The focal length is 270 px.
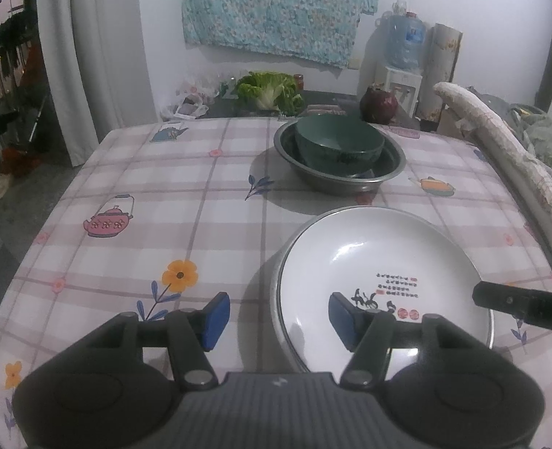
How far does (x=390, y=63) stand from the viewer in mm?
1523

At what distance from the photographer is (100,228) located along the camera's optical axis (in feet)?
0.939

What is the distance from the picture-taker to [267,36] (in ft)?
5.314

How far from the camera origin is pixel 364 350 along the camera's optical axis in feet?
0.235

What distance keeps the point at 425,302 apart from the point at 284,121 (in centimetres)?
38.9

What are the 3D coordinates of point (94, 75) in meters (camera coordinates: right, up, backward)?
(-1.000, 0.830, -1.080)

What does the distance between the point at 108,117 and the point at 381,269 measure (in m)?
1.638

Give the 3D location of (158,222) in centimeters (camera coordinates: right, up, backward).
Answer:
(-13.6, 0.3, -29.4)

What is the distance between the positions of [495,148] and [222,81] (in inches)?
74.28

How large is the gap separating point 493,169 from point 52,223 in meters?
0.785

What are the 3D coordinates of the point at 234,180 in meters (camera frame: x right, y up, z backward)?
(-0.054, 0.057, -0.348)

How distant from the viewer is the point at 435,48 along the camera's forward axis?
140.1cm

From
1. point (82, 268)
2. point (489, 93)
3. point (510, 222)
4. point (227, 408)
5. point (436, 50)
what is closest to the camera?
point (227, 408)

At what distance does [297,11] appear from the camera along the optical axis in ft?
4.846

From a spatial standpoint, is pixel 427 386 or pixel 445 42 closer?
pixel 427 386

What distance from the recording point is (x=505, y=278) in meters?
0.237

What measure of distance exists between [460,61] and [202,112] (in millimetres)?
1953

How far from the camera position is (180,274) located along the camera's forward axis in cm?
24.5

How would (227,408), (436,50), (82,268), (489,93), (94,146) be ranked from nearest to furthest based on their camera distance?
(227,408) → (82,268) → (94,146) → (436,50) → (489,93)

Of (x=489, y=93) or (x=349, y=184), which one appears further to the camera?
(x=489, y=93)

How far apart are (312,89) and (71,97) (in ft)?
5.479

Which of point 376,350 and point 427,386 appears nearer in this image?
point 427,386

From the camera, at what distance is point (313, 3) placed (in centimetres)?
141.5
